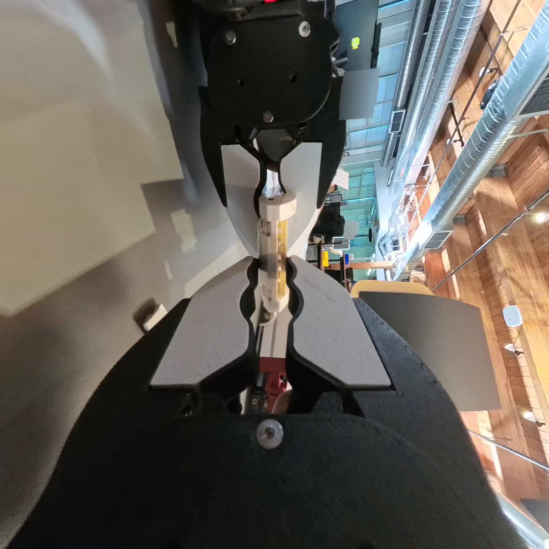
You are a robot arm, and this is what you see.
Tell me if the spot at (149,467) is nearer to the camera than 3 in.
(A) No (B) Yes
(B) Yes
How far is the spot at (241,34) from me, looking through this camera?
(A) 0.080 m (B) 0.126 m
(B) 0.126 m
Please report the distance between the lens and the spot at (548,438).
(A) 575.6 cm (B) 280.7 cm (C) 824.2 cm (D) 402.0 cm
(B) 280.7 cm
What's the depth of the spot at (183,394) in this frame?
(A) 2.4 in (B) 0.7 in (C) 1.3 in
(A) 2.4 in
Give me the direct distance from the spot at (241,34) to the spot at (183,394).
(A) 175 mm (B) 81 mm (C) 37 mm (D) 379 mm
(A) 175 mm
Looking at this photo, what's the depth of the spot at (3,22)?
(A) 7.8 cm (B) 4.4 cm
(A) 7.8 cm
